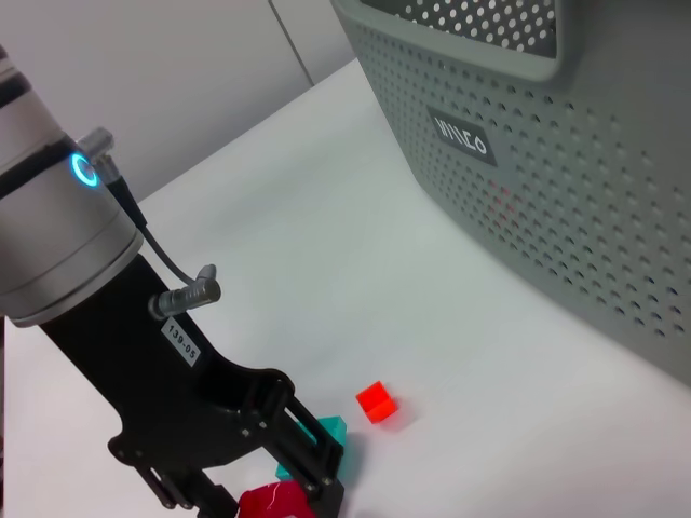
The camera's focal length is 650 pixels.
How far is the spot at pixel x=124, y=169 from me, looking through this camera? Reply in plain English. It's 0.711 m away.
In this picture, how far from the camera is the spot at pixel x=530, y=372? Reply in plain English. It's about 0.318 m away.
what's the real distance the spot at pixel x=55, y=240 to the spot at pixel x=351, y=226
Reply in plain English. Somewhere around 0.275 m.
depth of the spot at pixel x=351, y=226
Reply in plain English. Roughly 0.481 m.
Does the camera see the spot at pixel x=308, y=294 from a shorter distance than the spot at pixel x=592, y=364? No
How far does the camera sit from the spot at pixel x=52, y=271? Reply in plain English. I'd say 0.228 m.
